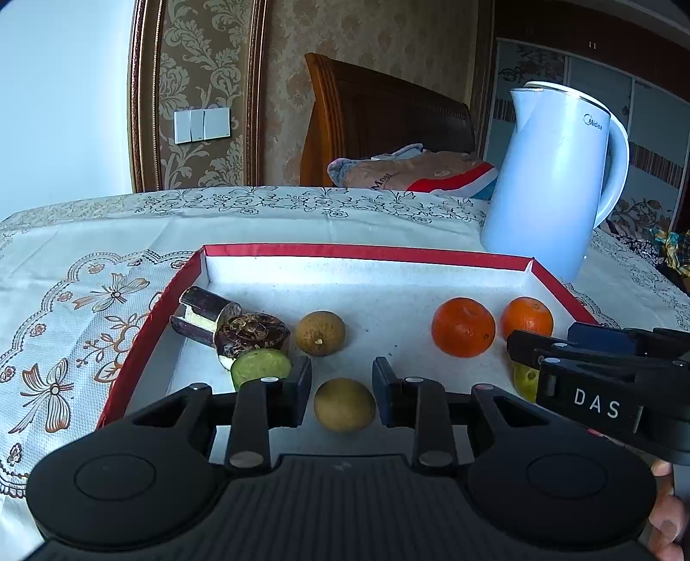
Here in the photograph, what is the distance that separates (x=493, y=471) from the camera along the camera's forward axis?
52 millimetres

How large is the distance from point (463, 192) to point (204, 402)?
1.322 metres

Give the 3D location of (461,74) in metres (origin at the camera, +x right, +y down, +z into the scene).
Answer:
(0.932, -1.652, 1.991)

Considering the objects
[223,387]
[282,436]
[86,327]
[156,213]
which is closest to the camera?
[282,436]

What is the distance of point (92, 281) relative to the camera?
248mm

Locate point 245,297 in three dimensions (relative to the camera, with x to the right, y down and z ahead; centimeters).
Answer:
(-7.5, 0.8, 24.6)

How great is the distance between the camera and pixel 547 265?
32.4cm

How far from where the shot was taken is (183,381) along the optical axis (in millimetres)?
169

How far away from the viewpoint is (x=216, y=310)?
0.593 ft

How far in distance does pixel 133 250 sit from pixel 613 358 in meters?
0.406

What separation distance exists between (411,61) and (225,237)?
1.689 m

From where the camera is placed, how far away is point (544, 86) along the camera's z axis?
25.5 centimetres

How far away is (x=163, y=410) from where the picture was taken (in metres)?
0.078

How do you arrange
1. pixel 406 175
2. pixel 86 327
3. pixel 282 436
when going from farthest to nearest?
pixel 406 175 > pixel 86 327 > pixel 282 436

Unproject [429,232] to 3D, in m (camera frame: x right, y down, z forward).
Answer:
(0.113, -0.070, 0.403)

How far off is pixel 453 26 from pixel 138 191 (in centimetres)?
225.5

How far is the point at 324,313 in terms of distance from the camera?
0.198 meters

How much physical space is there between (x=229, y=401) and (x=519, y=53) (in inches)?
154.69

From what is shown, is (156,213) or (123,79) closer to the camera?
(156,213)

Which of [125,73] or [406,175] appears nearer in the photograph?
[125,73]

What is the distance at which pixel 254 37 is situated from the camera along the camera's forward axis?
718 millimetres

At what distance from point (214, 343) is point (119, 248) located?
0.233m

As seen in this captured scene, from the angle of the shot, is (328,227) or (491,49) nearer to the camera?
(328,227)
